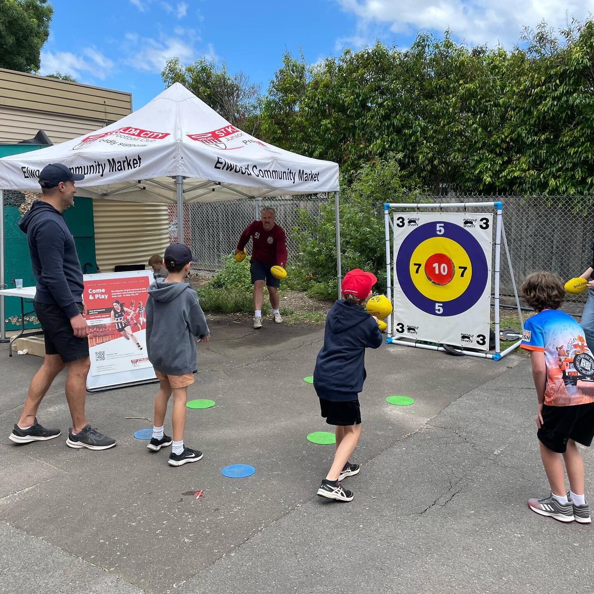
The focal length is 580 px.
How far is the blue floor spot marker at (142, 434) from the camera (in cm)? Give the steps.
Opposite edges: (133, 433), (152, 434)
True span across the line of sight ≈ 14.7 cm
Apparent span = √((152 - 133)² + (434 - 433)²) = 19 px
Distance from the camera = focal length · true span / apparent span = 580 · 14.7 / 19 = 448.7 cm
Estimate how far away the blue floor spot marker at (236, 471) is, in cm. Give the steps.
Opposite edges: (221, 470), (255, 470)
True span across the line of sight ≈ 22.9 cm
Apparent span = 255 - 221 = 34 px
Distance from the camera = focal length · true span / apparent span = 580 · 22.9 / 34 = 390.6 cm
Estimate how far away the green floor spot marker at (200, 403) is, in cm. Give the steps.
Opposite edges: (186, 404), (215, 404)
True span across the line of sight ≈ 26.7 cm
Apparent span = 215 - 186 = 29 px
Distance from the camera = focal length · true span / apparent span = 580 · 26.7 / 29 = 534.0 cm
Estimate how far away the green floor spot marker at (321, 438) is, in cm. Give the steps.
Opposite edges: (306, 438), (335, 438)
True span across the line of sight ≈ 22.5 cm
Apparent span = 335 - 306 = 29 px
Distance from the camera = focal length · true span / apparent span = 580 · 22.5 / 29 = 450.0 cm
